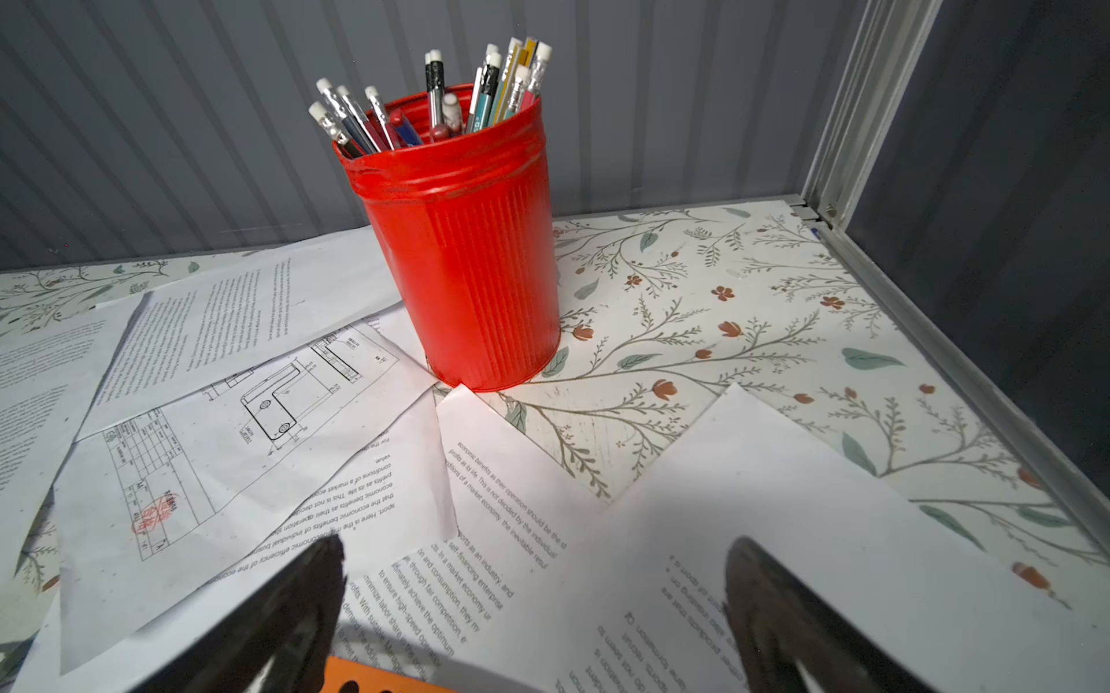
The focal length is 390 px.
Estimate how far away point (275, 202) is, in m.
0.477
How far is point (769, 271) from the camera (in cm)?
32.2
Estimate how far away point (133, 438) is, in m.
0.278
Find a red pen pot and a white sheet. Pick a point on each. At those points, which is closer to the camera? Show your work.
Red pen pot: pixel (457, 198), depth ~ 18.3 cm
White sheet: pixel (179, 487), depth ~ 24.4 cm
Comparison: 18.3 < 24.4
Answer: red pen pot
